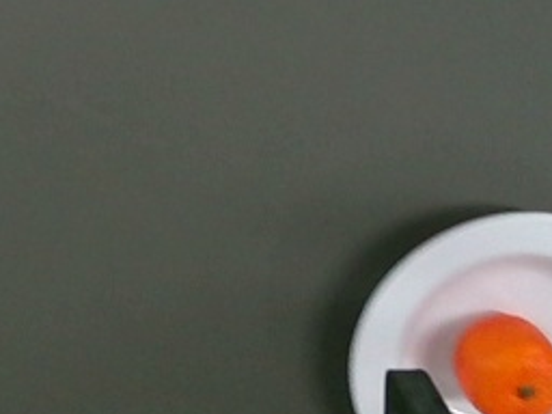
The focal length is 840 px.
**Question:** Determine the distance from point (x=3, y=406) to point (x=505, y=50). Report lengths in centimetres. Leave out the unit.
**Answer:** 43.0

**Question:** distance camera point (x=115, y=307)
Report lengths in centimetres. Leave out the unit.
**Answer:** 59.0

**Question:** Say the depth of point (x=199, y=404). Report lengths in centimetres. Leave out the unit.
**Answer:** 62.0

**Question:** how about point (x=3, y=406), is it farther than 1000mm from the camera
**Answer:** no

